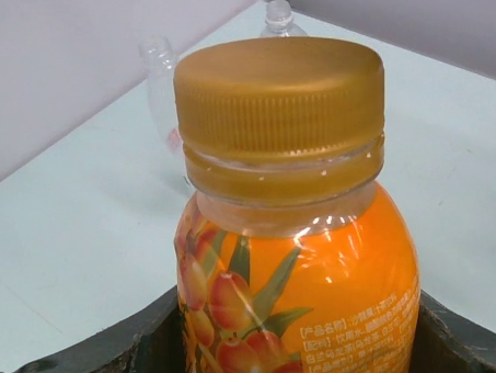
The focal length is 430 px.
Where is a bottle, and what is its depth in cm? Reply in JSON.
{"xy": [298, 272], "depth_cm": 8.2}
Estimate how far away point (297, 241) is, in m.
0.083
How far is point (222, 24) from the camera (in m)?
0.816
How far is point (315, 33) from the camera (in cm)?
77.8
